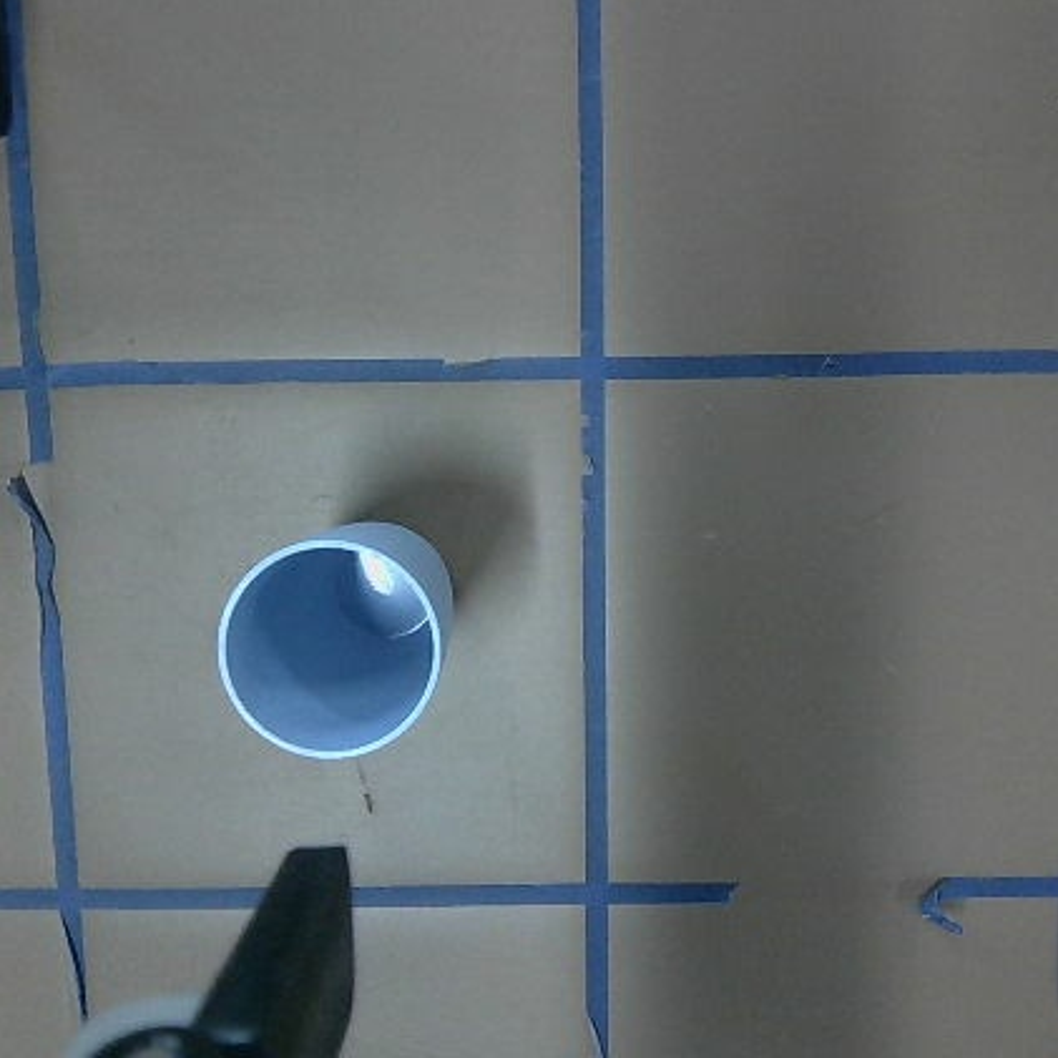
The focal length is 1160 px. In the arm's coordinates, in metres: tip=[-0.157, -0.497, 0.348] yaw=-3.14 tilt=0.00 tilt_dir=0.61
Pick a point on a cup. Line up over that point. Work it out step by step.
Cup: at (335, 624)
Where the gripper would land: (639, 503)
Offset right in the image ≈ -0.134 m
Offset up in the image ≈ -0.051 m
Image right, in the arm's axes = (cos(yaw), sin(yaw)) = (cos(-3.14), sin(-3.14)) = (-1.000, -0.002)
Image up, in the arm's axes = (-sin(yaw), cos(yaw)) = (0.002, -1.000)
Move = offset right * image right + offset up * image up = -0.134 * (-1.000, -0.002) + (-0.051) * (0.002, -1.000) = (0.134, 0.051) m
Goal = tip + move = (-0.157, -0.497) + (0.134, 0.051) = (-0.023, -0.446) m
Length of the move = sqrt(0.134^2 + 0.051^2) = 0.143 m
Lined up before moving (within 0.02 m)? 0.143 >= 0.02, so no
